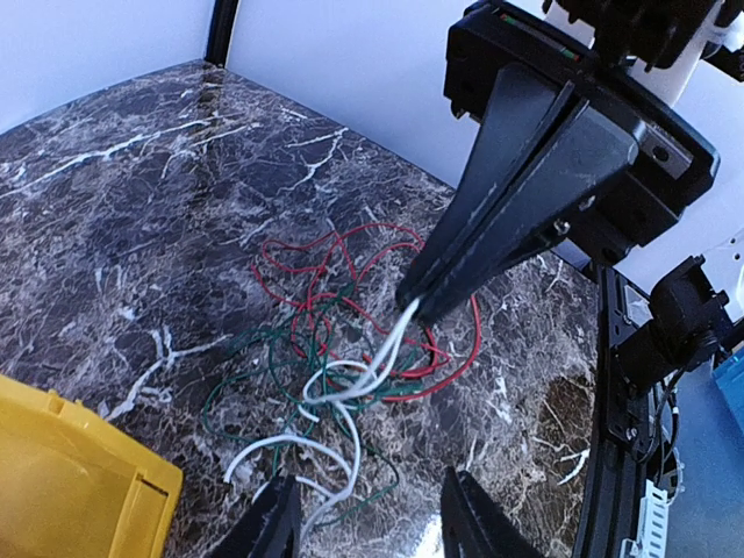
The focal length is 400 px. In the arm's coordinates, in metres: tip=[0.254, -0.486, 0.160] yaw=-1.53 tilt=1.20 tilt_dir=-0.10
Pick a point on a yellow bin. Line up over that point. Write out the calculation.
Yellow bin: at (86, 493)
Spot straight below the gripper: (286, 539)
Error right in the picture ~ -0.118 m
Error up in the picture ~ 0.002 m
Picture right, in the arm's axes = (cos(yaw), sin(yaw)) = (cos(-1.53), sin(-1.53)) = (0.041, -0.999)
Picture up, in the arm's axes = (-sin(yaw), cos(yaw)) = (0.999, 0.041)
Move = error right * picture right + error up * picture up = -0.118 * (0.041, -0.999) + 0.002 * (0.999, 0.041) = (-0.003, 0.118) m
Target = tip + move = (0.254, -0.486) + (-0.003, 0.118) = (0.251, -0.368) m
Length of the move = sqrt((-0.003)**2 + 0.118**2) = 0.118 m
Already lined up (within 0.02 m)? 0.118 >= 0.02, so no
